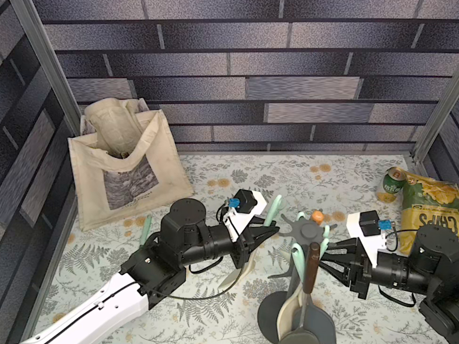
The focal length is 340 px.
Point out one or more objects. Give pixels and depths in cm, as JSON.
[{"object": "green drink can", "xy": [395, 177], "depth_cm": 102.2}]
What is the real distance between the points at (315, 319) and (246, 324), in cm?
23.5
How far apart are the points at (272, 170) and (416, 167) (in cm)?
54.2
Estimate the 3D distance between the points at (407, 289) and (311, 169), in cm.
67.0
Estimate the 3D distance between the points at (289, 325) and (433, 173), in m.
0.817
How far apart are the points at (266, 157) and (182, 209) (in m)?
0.736
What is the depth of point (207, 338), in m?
0.837
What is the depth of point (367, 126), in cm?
119.7
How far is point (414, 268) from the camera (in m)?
0.538
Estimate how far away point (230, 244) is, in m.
0.600
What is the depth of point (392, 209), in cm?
108.6
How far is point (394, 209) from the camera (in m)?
1.085
